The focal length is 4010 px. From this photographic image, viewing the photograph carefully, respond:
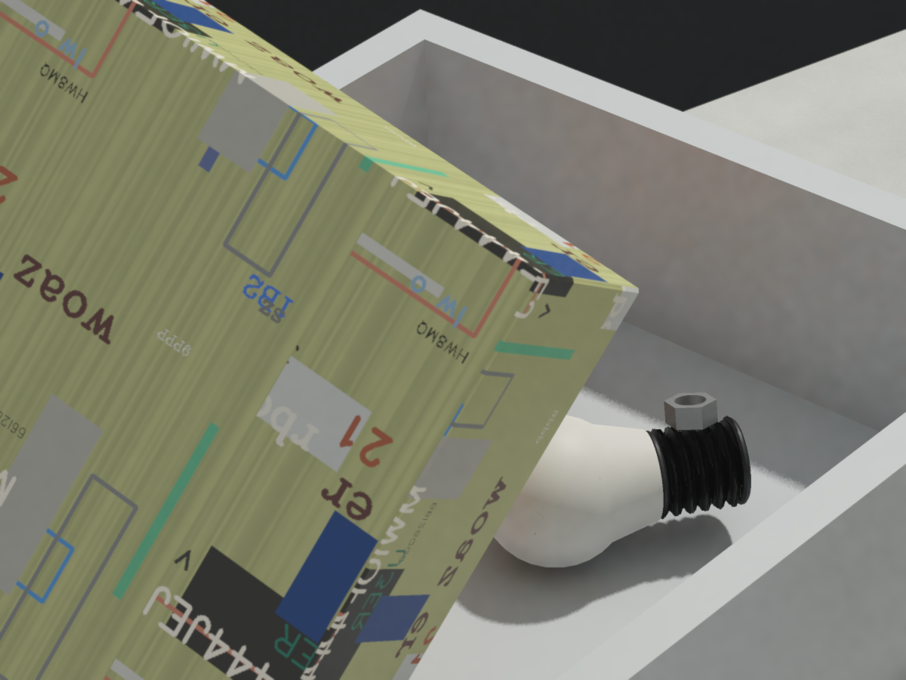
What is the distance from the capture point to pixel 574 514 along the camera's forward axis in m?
1.10

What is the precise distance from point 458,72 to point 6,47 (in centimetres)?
33.2

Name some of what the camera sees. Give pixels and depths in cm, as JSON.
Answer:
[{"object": "bulb", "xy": [620, 486], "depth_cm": 110.7}]

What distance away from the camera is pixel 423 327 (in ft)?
2.86

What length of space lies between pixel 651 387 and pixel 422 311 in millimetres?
335

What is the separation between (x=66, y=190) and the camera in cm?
90.8

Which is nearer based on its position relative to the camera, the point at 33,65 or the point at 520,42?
the point at 33,65

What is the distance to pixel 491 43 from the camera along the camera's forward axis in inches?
48.49

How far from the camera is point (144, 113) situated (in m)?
0.90

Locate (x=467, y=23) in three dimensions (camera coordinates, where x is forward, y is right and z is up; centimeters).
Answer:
(160.0, 0.6, 12.6)

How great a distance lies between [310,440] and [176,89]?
0.281ft

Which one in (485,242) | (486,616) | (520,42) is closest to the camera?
(485,242)

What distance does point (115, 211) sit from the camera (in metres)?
0.90

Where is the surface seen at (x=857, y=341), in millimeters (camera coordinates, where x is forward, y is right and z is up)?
(1168, 118, 0)

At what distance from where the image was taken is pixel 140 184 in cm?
90.1

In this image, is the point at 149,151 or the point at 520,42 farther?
the point at 520,42

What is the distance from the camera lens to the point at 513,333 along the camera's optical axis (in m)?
0.87

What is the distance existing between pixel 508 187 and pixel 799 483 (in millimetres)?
146
